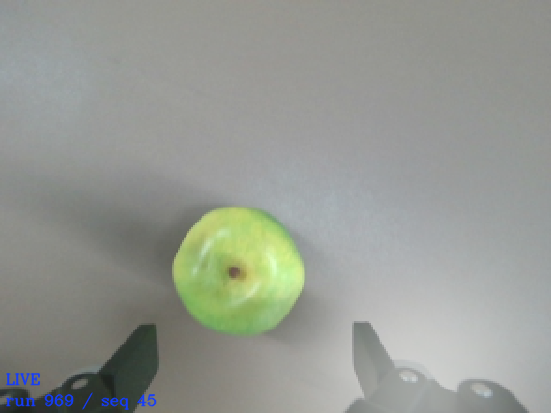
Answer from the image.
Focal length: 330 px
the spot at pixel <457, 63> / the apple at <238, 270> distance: 0.230 metres.
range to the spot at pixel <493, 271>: 0.251 metres.
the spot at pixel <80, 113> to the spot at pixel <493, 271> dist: 0.332 metres.
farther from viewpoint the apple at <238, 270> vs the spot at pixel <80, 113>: The spot at pixel <80, 113>.
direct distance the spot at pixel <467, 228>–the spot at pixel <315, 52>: 0.177 metres.
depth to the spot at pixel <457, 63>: 0.256 metres.
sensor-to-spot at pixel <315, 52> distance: 0.253 metres.
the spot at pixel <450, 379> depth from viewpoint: 0.247 metres.
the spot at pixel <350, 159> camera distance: 0.251 metres.
